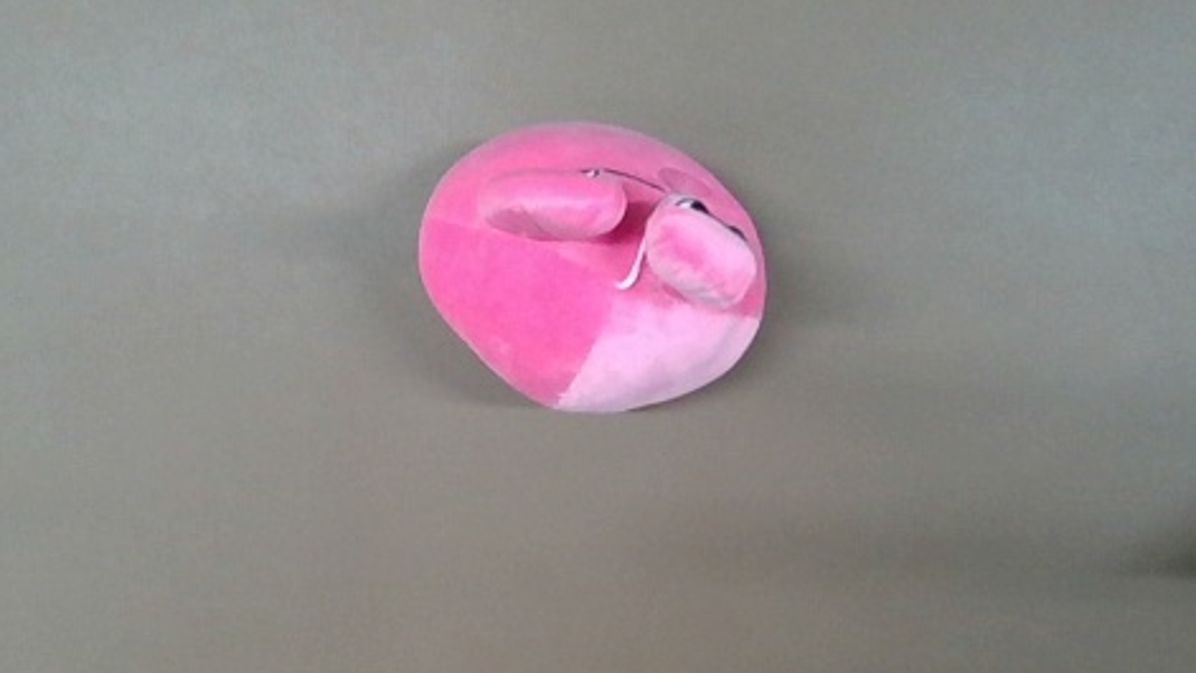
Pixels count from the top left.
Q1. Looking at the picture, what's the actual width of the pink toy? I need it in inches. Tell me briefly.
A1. Measured across, the pink toy comes to 6.6 inches.

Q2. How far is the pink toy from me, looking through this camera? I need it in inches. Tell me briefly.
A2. In camera coordinates, the pink toy has a depth of 17.8 inches.

